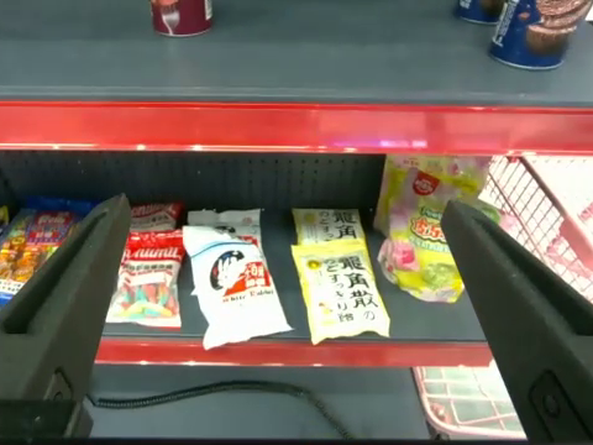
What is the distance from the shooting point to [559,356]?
8.6cm

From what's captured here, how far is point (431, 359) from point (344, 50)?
1.534 feet

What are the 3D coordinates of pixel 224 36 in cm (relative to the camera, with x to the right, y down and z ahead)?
(-7.4, -19.0, 41.6)

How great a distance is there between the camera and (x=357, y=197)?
30.19 inches

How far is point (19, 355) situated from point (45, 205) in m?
0.757

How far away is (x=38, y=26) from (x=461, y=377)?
1020mm

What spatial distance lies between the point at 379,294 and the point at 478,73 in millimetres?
367

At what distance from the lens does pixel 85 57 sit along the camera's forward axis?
36.3cm

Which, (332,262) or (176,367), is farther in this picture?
(176,367)

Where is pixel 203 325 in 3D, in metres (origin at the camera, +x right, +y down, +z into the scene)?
(-0.139, 0.154, 0.595)

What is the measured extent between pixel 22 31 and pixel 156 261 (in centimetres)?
35.3

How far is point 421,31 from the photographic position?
44.8cm

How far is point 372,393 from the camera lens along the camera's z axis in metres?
0.911

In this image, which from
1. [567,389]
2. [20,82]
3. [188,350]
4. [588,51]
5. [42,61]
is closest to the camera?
[567,389]

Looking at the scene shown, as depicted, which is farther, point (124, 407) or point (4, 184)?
point (124, 407)

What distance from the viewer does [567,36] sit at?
37.1 centimetres

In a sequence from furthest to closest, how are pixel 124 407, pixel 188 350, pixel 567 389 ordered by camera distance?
pixel 124 407
pixel 188 350
pixel 567 389

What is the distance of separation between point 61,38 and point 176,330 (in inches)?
15.77

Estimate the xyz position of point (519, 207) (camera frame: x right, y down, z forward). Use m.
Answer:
(0.337, -0.023, 0.656)

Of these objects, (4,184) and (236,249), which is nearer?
(236,249)

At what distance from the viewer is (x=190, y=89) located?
0.322 meters

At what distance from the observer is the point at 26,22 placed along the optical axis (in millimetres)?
433

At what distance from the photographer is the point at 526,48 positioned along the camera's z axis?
0.380 m
